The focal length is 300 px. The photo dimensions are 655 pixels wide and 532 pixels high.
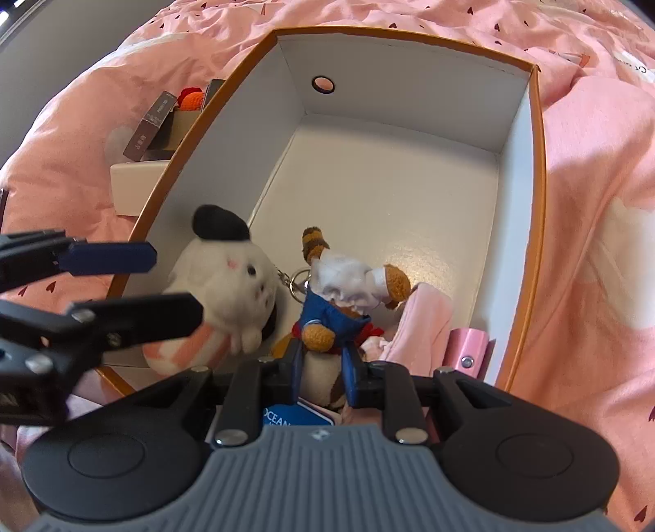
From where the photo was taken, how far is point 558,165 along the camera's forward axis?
19.5 cm

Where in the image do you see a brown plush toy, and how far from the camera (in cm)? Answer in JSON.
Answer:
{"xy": [340, 323], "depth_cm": 15.2}

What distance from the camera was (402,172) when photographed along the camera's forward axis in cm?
25.1

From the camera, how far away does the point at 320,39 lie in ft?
0.62

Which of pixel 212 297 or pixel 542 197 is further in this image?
pixel 212 297

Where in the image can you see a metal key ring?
(301, 280)

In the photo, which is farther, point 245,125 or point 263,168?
point 263,168

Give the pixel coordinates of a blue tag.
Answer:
[299, 413]

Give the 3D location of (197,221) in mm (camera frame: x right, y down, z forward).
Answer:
(-83, -36, 189)

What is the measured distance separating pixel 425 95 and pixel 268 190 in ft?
0.54

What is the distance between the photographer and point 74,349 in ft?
0.21

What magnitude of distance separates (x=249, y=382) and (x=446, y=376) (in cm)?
5.9

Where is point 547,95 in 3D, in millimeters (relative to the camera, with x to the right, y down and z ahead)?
(241, -193, 220)

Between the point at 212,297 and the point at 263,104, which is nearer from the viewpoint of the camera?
the point at 212,297

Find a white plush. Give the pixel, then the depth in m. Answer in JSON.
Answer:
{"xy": [229, 282], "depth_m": 0.175}

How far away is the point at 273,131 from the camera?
0.26m

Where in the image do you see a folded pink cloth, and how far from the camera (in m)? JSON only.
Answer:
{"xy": [422, 323], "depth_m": 0.150}

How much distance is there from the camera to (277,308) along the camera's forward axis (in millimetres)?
239

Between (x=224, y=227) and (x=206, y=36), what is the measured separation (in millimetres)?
378

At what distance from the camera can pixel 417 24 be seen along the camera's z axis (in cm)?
27.6

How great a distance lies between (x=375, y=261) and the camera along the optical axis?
237 mm

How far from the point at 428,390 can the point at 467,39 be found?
0.40m
